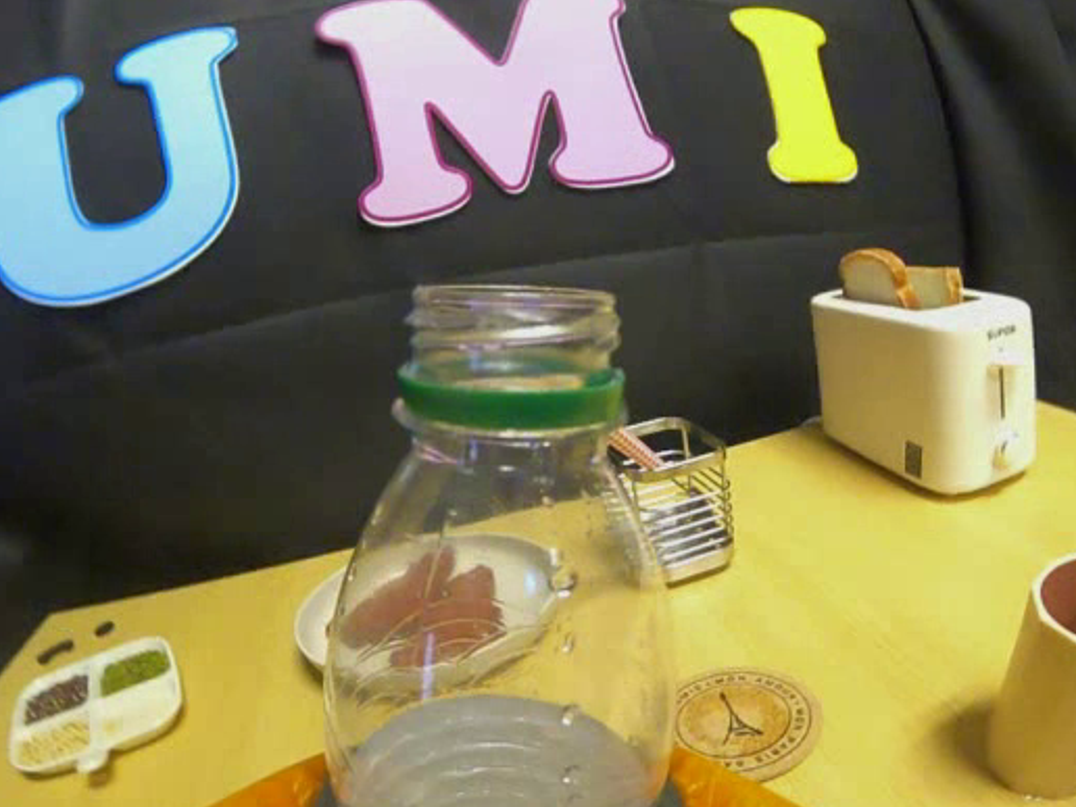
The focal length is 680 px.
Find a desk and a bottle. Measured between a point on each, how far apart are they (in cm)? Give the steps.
Desk: at (928, 574), depth ≈ 39.2 cm
Bottle: at (499, 678), depth ≈ 8.9 cm
Difference in the image plane ≈ 28.9 cm
Depth difference = 39.2 - 8.9 = 30.3 cm
Total distance = √(difference in the image plane² + depth difference²) = √(28.9² + 30.3²) = 41.9 cm
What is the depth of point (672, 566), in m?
0.456
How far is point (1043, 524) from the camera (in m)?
0.403
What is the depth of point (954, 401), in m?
0.437
